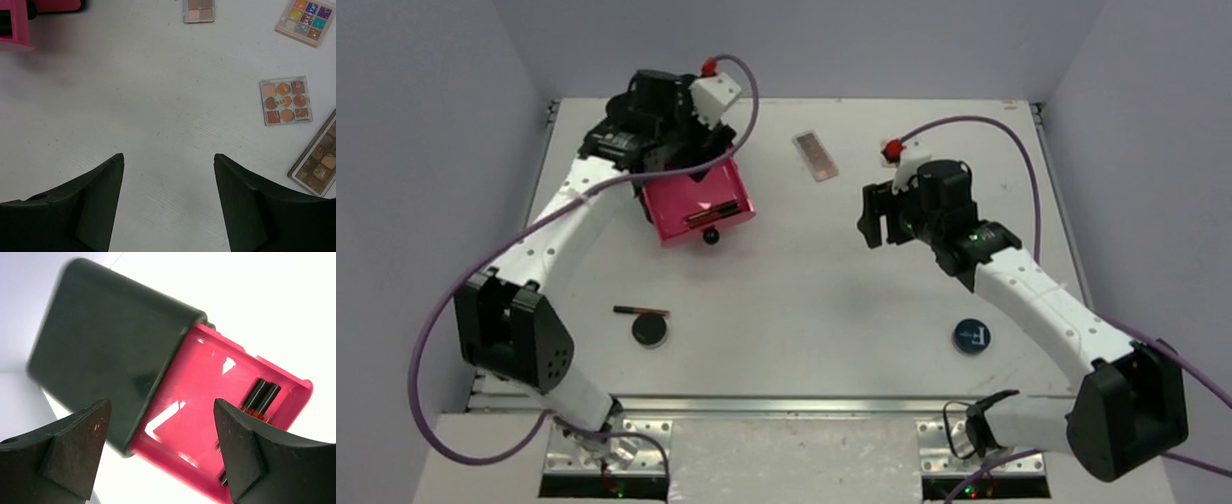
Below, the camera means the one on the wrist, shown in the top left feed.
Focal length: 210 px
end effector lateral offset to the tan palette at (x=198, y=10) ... right by 5.2 cm
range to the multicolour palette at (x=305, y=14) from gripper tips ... 34.7 cm
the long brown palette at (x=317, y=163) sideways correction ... right by 21.5 cm
